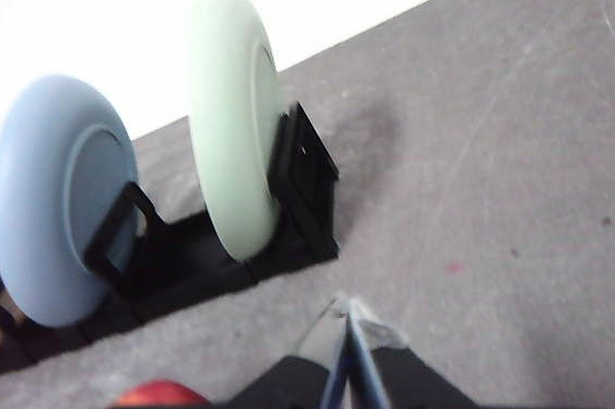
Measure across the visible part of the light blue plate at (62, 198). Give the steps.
Real size ≈ 18.2 cm
Edges: (26, 315), (84, 84)
Size in the image = √((84 - 26)² + (315 - 84)²) = 238 px
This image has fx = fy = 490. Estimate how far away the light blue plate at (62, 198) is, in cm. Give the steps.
Distance from the camera = focal length × real size / size in the image = 490 × 18.2 / 238 = 37.5 cm
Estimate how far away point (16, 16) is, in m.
0.73
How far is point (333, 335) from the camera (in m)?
0.10
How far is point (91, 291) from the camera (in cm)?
39.1
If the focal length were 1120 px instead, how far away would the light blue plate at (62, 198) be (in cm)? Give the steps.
Distance from the camera = focal length × real size / size in the image = 1120 × 18.2 / 238 = 85.6 cm
